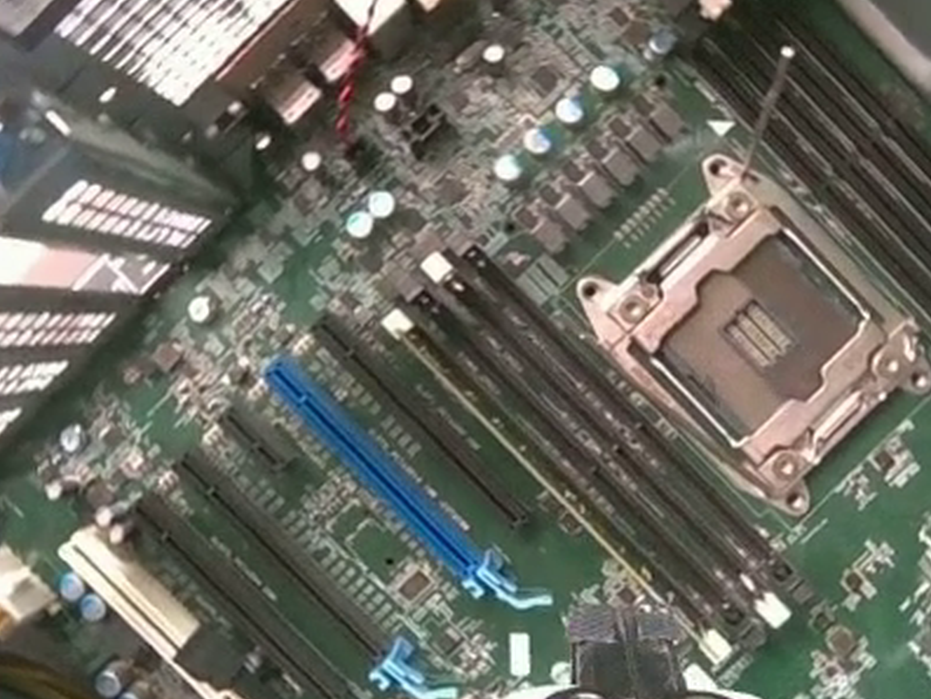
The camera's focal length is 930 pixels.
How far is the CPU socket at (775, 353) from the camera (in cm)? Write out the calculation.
True span ≈ 8.4 cm
Edges: (666, 241), (849, 429)
Span in the image = √((849 - 666)² + (429 - 241)²) = 262 px
Distance = focal length · true span / span in the image = 930 · 8.4 / 262 = 29.8 cm
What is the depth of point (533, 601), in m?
0.285
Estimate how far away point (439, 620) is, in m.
0.300
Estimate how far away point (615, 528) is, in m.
0.296
